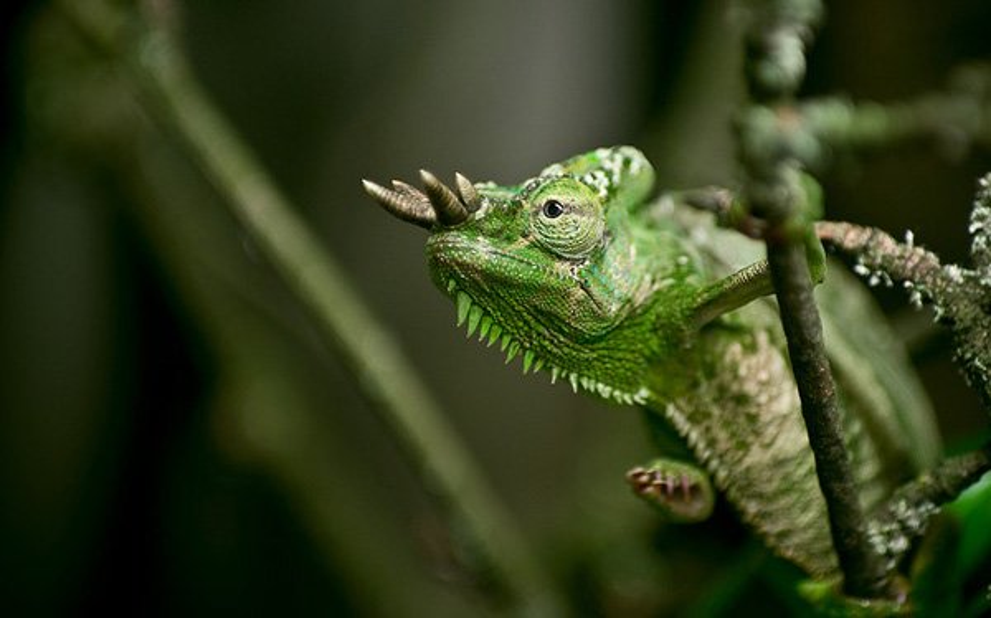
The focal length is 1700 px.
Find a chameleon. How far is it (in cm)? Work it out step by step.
Location: (671, 339)
Endpoints: (364, 180), (894, 483)
Span in pixels = √((894 - 364)² + (483 - 180)²) = 610 px
Physical span ≈ 10.5 cm
Distance = focal length · physical span / span in pixels = 1700 · 10.5 / 610 = 29.3 cm
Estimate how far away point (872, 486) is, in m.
0.299
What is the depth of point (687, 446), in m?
0.295
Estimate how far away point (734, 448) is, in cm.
29.5
